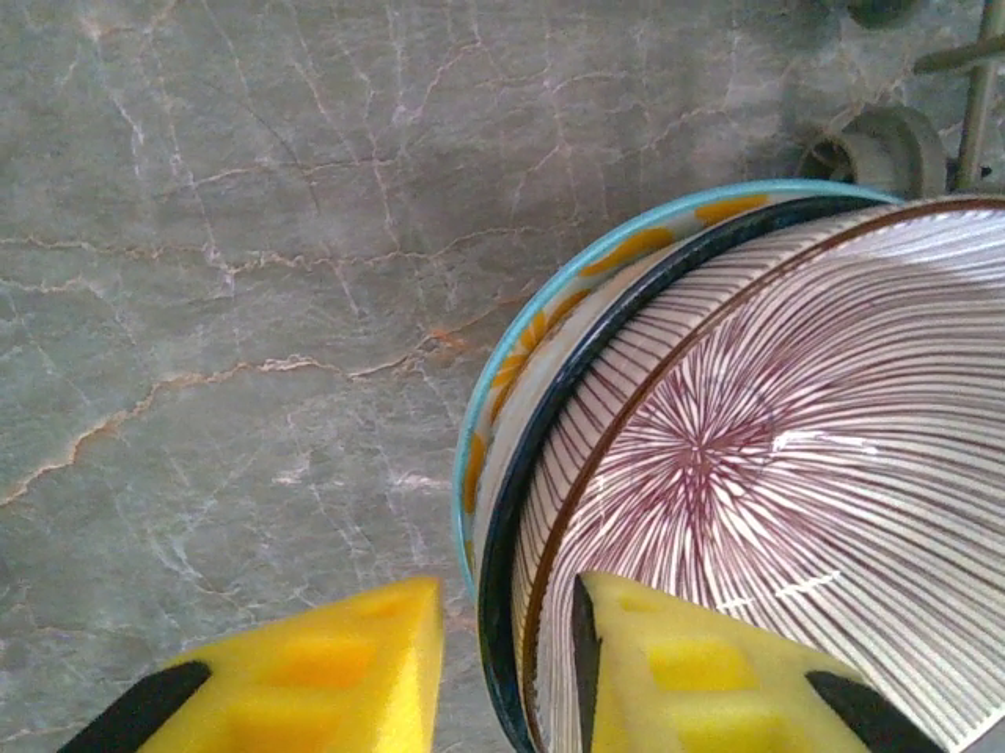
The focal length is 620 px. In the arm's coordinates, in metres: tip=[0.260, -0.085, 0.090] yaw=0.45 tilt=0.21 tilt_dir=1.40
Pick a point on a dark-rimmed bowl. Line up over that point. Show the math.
Dark-rimmed bowl: at (500, 596)
Where the gripper would land: (500, 596)
Offset right in the image ≈ 0.000 m
Offset up in the image ≈ 0.000 m
Image right, in the arm's axes = (cos(yaw), sin(yaw)) = (cos(0.45), sin(0.45)) = (0.900, 0.435)
Image up, in the arm's axes = (-sin(yaw), cos(yaw)) = (-0.435, 0.900)
Move = offset right × image right + offset up × image up = 0.000 × (0.900, 0.435) + 0.000 × (-0.435, 0.900) = (0.000, 0.000) m
New position = tip + move = (0.260, -0.085) + (0.000, 0.000) = (0.260, -0.085) m
Length of the move = √(0.000² + 0.000²) = 0.000 m
Already lined up (within 0.02 m)? 0.000 < 0.02, so yes
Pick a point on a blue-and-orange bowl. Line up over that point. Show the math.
Blue-and-orange bowl: at (526, 345)
Where the gripper would land: (500, 596)
Offset right in the image ≈ 0.008 m
Offset up in the image ≈ 0.034 m
Image right, in the arm's axes = (cos(yaw), sin(yaw)) = (cos(0.45), sin(0.45)) = (0.900, 0.435)
Image up, in the arm's axes = (-sin(yaw), cos(yaw)) = (-0.435, 0.900)
Move = offset right × image right + offset up × image up = 0.008 × (0.900, 0.435) + 0.034 × (-0.435, 0.900) = (-0.008, 0.034) m
New position = tip + move = (0.260, -0.085) + (-0.008, 0.034) = (0.252, -0.051) m
Length of the move = √((-0.008)² + 0.034²) = 0.035 m
Already lined up (within 0.02 m)? 0.035 ≥ 0.02, so no
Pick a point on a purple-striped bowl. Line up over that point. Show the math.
Purple-striped bowl: at (754, 471)
Where the gripper would land: (500, 596)
Offset right in the image ≈ 0.063 m
Offset up in the image ≈ -0.003 m
Image right, in the arm's axes = (cos(yaw), sin(yaw)) = (cos(0.45), sin(0.45)) = (0.900, 0.435)
Image up, in the arm's axes = (-sin(yaw), cos(yaw)) = (-0.435, 0.900)
Move = offset right × image right + offset up × image up = 0.063 × (0.900, 0.435) + (-0.003) × (-0.435, 0.900) = (0.058, 0.025) m
New position = tip + move = (0.260, -0.085) + (0.058, 0.025) = (0.318, -0.060) m
Length of the move = √(0.058² + 0.025²) = 0.063 m
Already lined up (within 0.02 m)? 0.063 ≥ 0.02, so no
